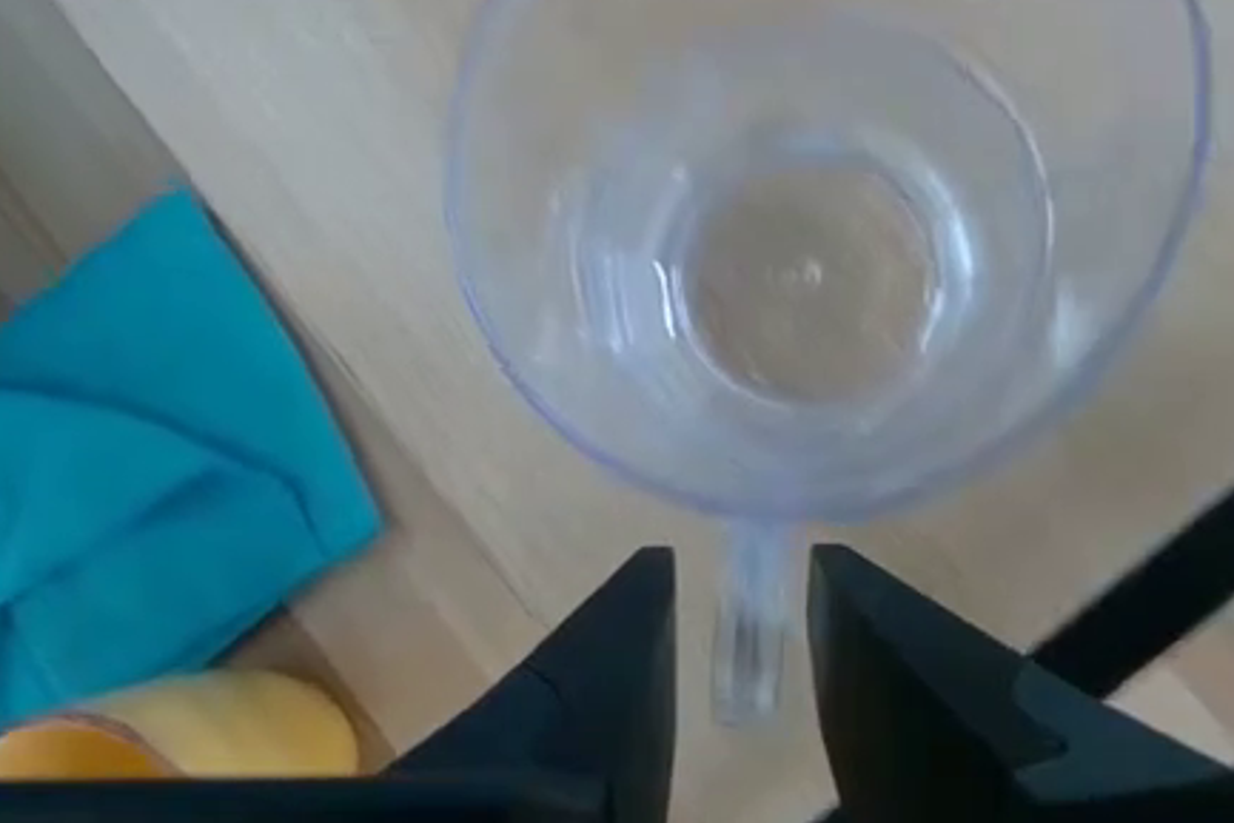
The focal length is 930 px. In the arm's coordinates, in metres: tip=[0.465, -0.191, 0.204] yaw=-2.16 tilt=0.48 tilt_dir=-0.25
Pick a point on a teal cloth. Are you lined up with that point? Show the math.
Teal cloth: pixel (123, 454)
Spot straight below the gripper: (803, 536)
Error right in the image ≈ -0.235 m
Error up in the image ≈ 0.027 m
Image right, in the arm's axes = (cos(yaw), sin(yaw)) = (cos(-2.16), sin(-2.16)) = (-0.556, -0.831)
Image up, in the arm's axes = (-sin(yaw), cos(yaw)) = (0.831, -0.556)
Move = error right * image right + error up * image up = -0.235 * (-0.556, -0.831) + 0.027 * (0.831, -0.556) = (0.153, 0.180) m
Goal = tip + move = (0.465, -0.191) + (0.153, 0.180) = (0.618, -0.011) m
Distance to move = sqrt(0.153^2 + 0.180^2) = 0.236 m
Lined up (within 0.02 m)? 0.236 >= 0.02, so no
